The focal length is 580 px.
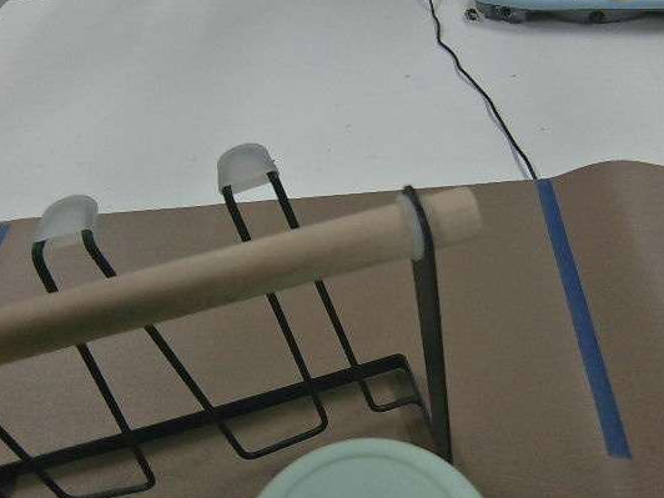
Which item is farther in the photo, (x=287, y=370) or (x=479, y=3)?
(x=479, y=3)

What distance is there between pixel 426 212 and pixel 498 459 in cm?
18.2

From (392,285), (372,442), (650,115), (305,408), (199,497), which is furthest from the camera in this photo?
(650,115)

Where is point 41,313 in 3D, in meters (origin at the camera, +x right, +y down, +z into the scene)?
(-0.069, 0.015, 0.141)

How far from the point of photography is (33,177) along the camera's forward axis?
67.9 centimetres

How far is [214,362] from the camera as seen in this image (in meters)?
0.339

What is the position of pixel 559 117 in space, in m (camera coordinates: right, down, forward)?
(0.238, -0.137, 0.599)

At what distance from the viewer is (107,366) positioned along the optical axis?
347 mm

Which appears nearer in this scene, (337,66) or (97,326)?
(97,326)

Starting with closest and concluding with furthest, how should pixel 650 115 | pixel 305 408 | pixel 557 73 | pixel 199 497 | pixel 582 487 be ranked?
pixel 582 487 < pixel 199 497 < pixel 305 408 < pixel 650 115 < pixel 557 73

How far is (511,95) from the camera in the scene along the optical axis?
2.092ft

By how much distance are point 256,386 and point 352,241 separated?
203 millimetres

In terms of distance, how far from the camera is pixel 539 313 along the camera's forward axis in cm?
32.4

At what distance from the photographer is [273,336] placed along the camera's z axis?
1.126 feet

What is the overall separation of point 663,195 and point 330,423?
0.257 m

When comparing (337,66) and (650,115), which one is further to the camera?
(337,66)

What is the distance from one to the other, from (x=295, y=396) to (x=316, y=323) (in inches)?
1.91

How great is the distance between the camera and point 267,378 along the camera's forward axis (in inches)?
12.81

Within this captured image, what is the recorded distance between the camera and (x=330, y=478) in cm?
13.0

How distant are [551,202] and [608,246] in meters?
0.049

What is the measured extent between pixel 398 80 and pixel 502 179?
214 millimetres

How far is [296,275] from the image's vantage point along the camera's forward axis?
5.63 inches

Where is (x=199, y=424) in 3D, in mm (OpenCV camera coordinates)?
(-70, 93, 308)
